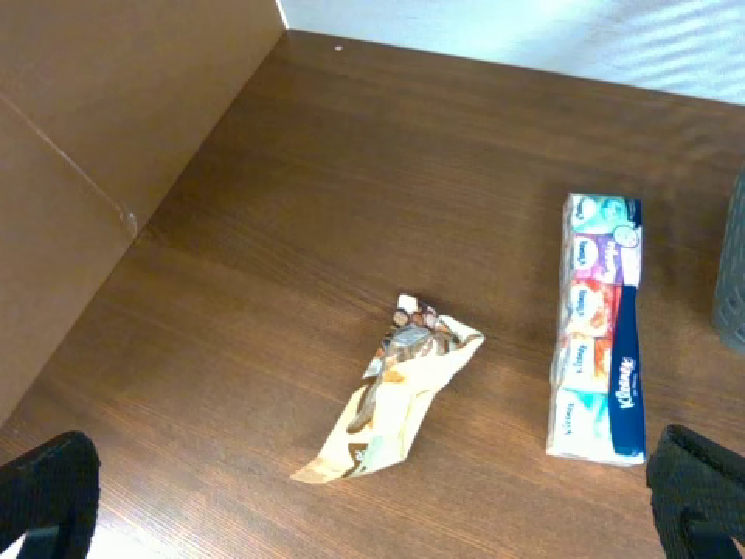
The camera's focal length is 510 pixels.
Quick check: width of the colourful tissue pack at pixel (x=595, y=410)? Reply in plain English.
To fit around the colourful tissue pack at pixel (x=595, y=410), the fingers should spread 6.9cm.

